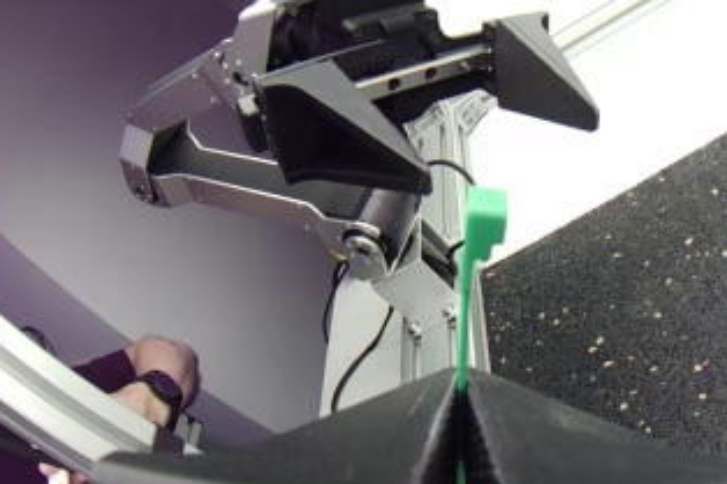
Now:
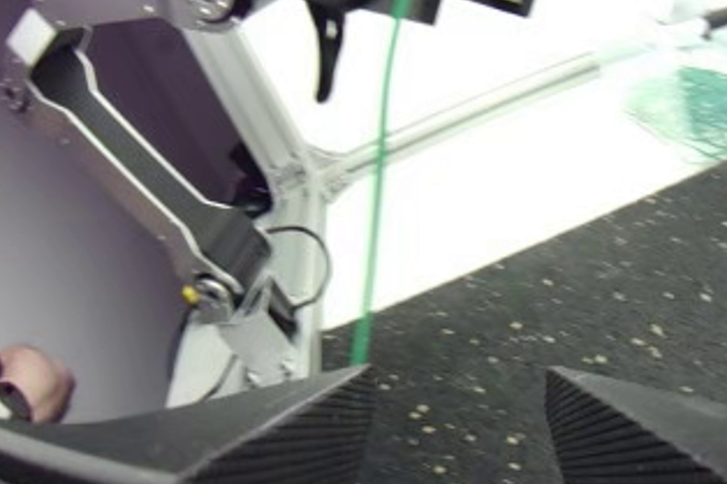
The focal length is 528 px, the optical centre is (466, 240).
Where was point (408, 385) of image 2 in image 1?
[582, 317]
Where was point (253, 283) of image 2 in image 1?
[404, 230]
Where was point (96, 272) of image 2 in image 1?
[236, 241]
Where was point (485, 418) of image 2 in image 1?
[666, 345]
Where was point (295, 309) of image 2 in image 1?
[451, 250]
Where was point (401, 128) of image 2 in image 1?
hidden
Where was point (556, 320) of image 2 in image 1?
out of view
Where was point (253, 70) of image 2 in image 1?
hidden
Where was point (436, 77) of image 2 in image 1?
out of view
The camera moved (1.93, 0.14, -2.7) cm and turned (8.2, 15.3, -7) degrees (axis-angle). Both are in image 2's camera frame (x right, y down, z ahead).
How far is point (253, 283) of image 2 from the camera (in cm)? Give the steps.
Match in image 1: (404, 230)
Lens distortion: too large to triangulate
Depth ≈ 45.9 cm
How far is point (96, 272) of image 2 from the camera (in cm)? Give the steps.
Match in image 1: (236, 241)
Lens distortion: too large to triangulate
Depth ≈ 154.0 cm
